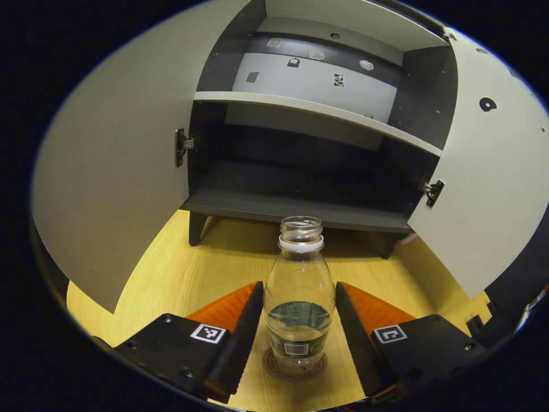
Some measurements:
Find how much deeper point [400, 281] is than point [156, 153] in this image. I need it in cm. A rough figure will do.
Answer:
12 centimetres.
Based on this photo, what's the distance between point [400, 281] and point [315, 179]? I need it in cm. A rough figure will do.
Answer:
33 centimetres.
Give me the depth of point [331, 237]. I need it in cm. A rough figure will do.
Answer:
41 centimetres.
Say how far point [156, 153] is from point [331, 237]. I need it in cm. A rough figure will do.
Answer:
39 centimetres.
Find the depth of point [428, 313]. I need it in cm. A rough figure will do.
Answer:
20 centimetres.
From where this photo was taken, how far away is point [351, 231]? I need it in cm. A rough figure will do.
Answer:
44 centimetres.
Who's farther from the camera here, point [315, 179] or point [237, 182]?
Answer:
Point [315, 179].
